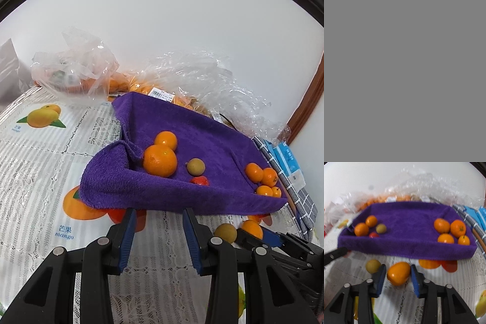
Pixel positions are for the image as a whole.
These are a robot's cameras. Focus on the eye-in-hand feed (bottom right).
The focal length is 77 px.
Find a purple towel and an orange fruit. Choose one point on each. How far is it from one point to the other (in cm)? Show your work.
Purple towel: pixel (409, 248), depth ~ 12.5 cm
Orange fruit: pixel (398, 273), depth ~ 9.7 cm
Gap across the image ~ 3.8 cm
Depth gap = 12.5 - 9.7 = 2.8 cm
Straight-line distance = sqrt(gap across the image**2 + depth gap**2) = sqrt(3.8**2 + 2.8**2) = 4.7 cm
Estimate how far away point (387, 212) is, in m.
0.266
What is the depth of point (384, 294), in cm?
10.4
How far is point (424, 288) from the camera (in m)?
0.070
